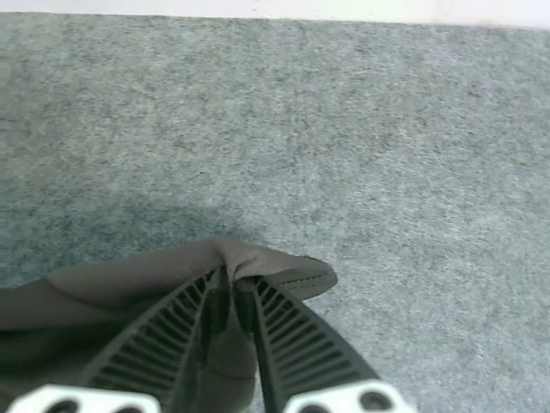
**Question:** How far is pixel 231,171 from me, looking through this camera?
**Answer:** It's 9.3 inches away.

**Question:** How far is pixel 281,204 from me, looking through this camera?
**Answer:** It's 9.2 inches away.

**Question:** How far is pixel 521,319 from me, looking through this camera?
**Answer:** It's 8.9 inches away.

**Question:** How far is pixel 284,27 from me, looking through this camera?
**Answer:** It's 10.7 inches away.

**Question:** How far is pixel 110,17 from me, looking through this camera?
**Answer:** It's 10.3 inches away.

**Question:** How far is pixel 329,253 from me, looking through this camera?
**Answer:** It's 8.9 inches away.

